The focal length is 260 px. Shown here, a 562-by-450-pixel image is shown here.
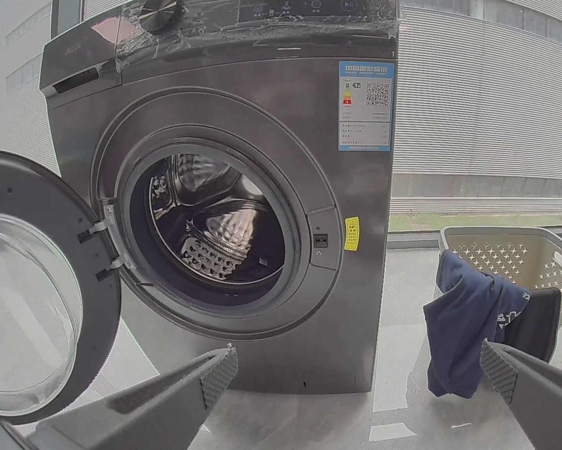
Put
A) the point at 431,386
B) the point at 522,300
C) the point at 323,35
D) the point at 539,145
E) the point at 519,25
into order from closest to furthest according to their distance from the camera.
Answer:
the point at 323,35
the point at 522,300
the point at 431,386
the point at 519,25
the point at 539,145

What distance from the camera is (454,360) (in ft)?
1.34

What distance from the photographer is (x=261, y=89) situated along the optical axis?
0.977 ft

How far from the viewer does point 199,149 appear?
0.35 metres

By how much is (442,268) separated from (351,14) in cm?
52.0

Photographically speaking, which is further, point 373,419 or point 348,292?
point 373,419

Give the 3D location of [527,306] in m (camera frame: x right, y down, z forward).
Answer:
(0.473, 0.170, 0.344)

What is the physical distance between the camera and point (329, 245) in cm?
38.4

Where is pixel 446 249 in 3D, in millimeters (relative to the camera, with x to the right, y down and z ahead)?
(366, 58, 499)

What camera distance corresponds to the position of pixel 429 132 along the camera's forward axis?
0.95 meters

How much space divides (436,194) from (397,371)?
2.753 feet

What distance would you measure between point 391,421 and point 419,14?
1378 millimetres

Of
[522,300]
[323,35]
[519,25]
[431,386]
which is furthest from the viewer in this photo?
[519,25]

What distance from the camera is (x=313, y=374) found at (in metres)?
0.54

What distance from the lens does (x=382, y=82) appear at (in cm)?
26.4

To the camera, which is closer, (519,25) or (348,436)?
(348,436)

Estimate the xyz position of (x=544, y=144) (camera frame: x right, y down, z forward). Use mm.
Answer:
(1292, -419, 821)

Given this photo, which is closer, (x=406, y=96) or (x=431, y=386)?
(x=431, y=386)

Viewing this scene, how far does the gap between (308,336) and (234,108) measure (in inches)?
16.05

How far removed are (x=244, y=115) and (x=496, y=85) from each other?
1.17 meters

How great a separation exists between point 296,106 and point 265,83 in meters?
0.05

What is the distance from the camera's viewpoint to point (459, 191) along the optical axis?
3.397 feet

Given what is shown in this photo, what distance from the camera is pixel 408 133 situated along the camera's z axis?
0.97 meters
